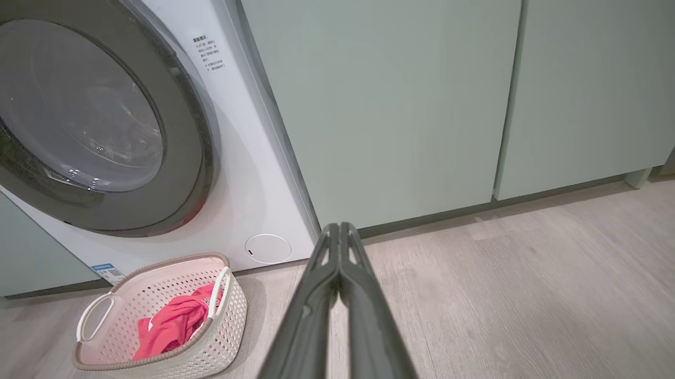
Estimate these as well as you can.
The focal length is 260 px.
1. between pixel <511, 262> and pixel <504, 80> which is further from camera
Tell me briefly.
For pixel <511, 262> versus pixel <504, 80>, the deeper object is pixel <511, 262>.
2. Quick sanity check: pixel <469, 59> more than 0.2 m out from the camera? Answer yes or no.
Yes.
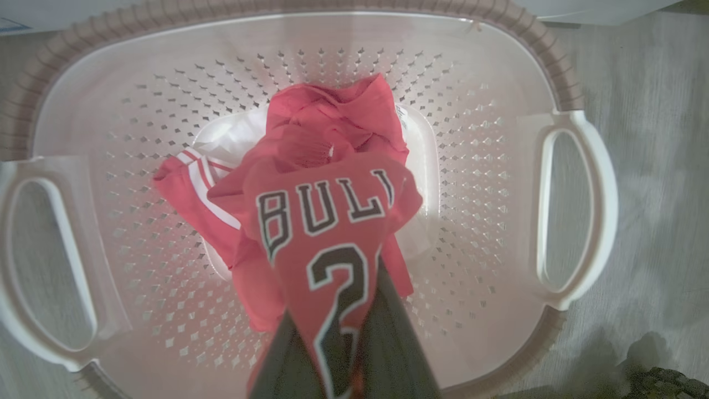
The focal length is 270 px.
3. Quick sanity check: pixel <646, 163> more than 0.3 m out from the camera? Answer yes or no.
Yes.
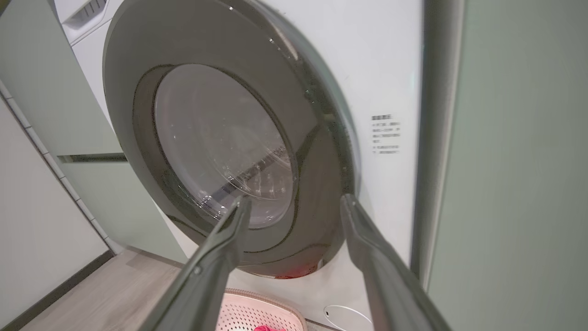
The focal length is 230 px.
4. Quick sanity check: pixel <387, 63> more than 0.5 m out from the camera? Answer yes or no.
No.
